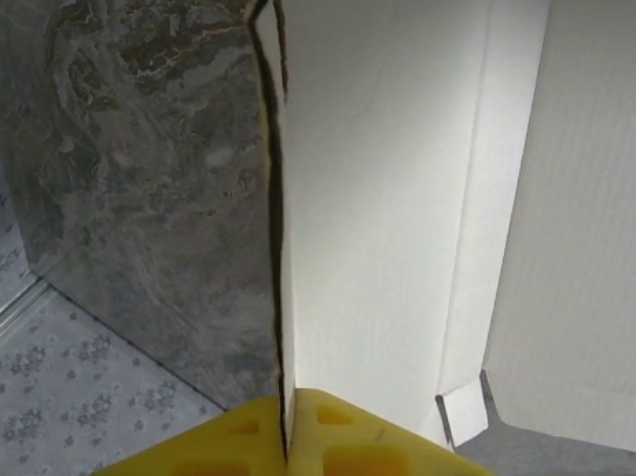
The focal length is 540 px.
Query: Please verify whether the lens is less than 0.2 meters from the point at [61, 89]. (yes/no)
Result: No.
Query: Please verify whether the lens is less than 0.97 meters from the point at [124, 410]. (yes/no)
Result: Yes.
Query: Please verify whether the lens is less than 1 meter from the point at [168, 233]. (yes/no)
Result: Yes.
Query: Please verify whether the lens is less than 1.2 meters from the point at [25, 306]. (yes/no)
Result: Yes.
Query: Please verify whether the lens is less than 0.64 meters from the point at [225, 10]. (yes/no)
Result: Yes.
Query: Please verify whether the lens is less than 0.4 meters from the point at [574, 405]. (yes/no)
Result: Yes.
